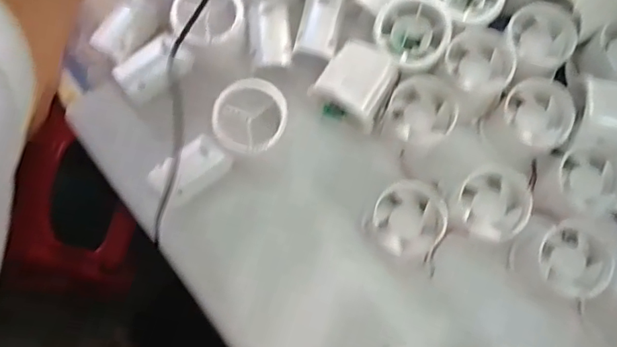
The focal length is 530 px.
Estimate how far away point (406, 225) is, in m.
0.374
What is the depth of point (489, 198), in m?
0.372
